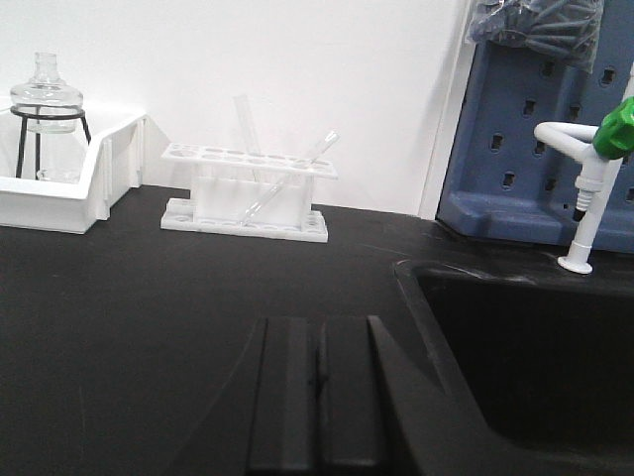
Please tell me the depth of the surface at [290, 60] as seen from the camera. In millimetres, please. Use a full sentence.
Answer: The distance from the camera to the surface at [290, 60] is 726 millimetres.
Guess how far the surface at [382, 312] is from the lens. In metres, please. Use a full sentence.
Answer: The surface at [382, 312] is at a depth of 0.511 metres.
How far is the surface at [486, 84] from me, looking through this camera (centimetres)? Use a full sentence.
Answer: The distance between the lens and the surface at [486, 84] is 72.6 centimetres.
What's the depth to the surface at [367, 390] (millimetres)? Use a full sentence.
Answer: The distance between the lens and the surface at [367, 390] is 89 millimetres.
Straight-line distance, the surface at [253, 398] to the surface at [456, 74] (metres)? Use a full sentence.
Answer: A string stretched from the surface at [253, 398] to the surface at [456, 74] would measure 0.734 metres.
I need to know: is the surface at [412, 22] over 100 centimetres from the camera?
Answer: no
